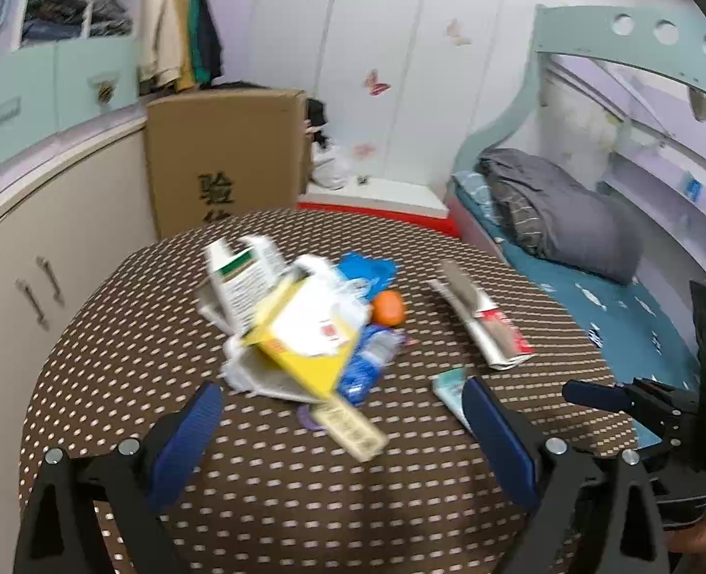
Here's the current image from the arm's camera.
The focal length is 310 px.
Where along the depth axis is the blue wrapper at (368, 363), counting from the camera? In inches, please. Approximately 7.6 in.
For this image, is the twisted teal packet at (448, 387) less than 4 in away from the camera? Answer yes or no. No.
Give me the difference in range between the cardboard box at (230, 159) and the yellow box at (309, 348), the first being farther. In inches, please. Approximately 21.8 in.
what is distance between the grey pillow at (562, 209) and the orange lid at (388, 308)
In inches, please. Approximately 45.4 in.
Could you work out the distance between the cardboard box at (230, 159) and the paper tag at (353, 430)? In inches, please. Approximately 30.6 in.
